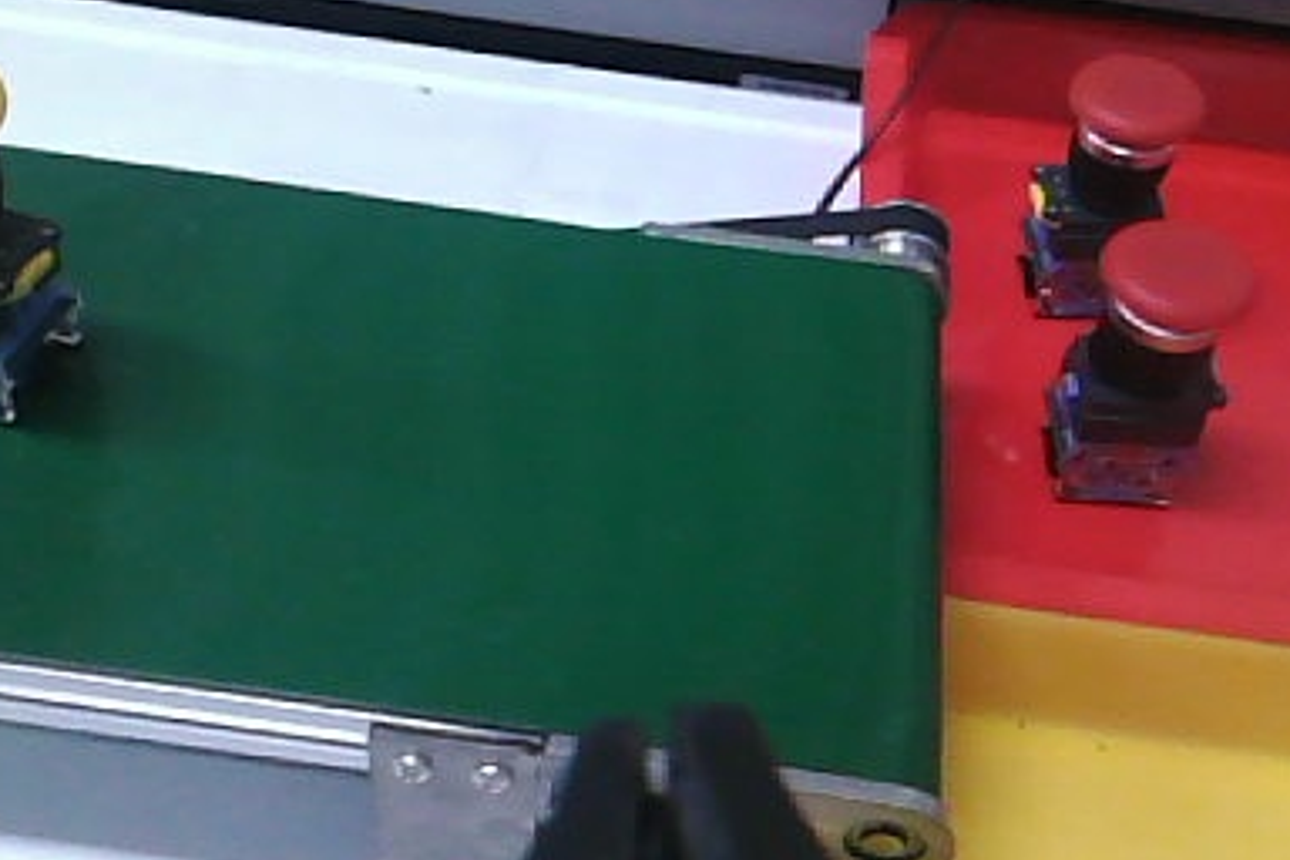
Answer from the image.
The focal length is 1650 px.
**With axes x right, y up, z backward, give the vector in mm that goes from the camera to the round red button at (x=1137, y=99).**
(135, 82, -461)

